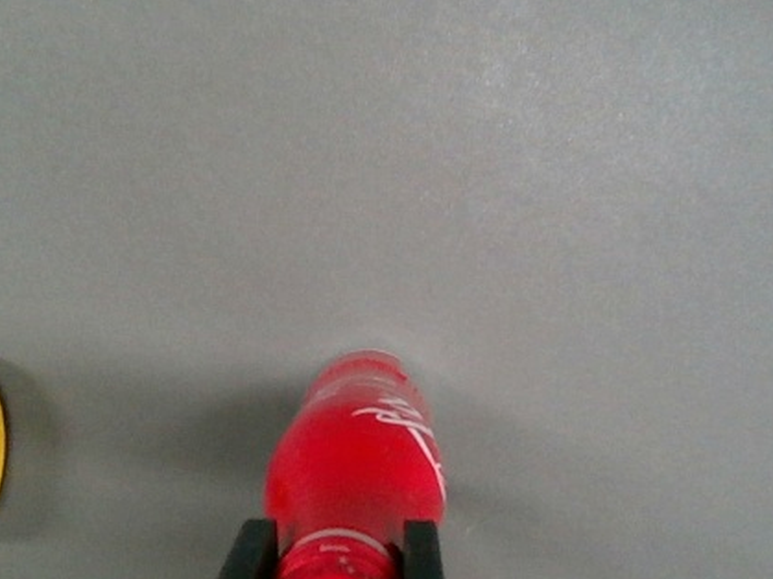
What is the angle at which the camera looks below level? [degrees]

86 deg

